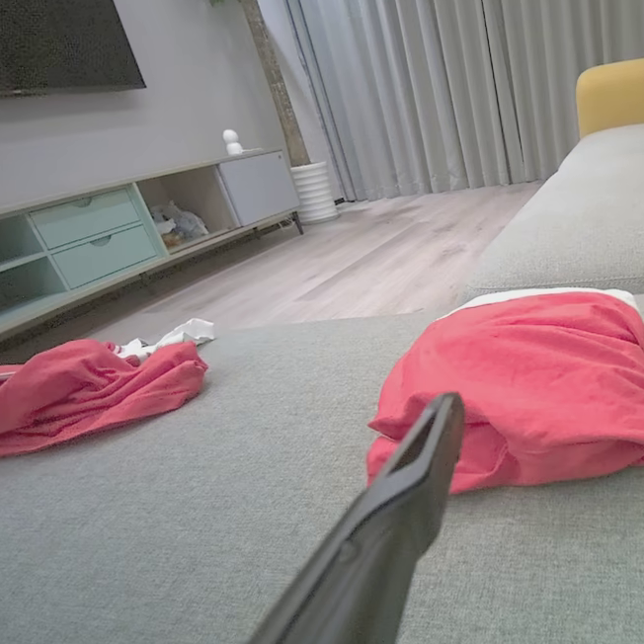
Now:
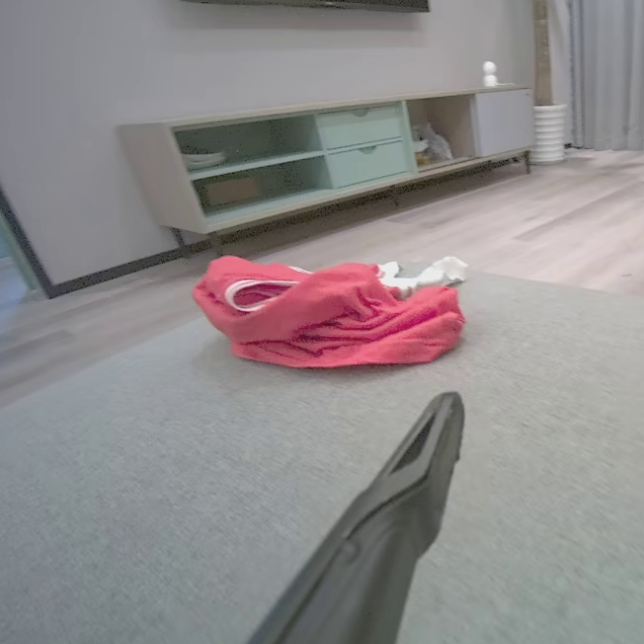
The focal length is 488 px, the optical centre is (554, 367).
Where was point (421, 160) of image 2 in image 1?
[170, 241]
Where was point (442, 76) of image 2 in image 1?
[177, 151]
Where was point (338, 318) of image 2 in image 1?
[72, 394]
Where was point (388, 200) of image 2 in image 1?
[142, 290]
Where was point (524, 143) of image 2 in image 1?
[289, 205]
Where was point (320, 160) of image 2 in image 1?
[42, 263]
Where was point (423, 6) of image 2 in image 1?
[137, 82]
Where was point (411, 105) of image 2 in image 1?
[144, 185]
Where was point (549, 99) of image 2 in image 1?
[306, 158]
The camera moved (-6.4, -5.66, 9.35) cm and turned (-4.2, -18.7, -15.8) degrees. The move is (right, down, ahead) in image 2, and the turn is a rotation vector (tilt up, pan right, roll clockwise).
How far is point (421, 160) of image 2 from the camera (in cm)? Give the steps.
Match in image 1: (170, 241)
Lens distortion: too large to triangulate
Estimated depth ≈ 257.9 cm
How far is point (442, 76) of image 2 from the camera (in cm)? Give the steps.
Match in image 1: (177, 151)
Lens distortion: too large to triangulate
Estimated depth ≈ 277.1 cm
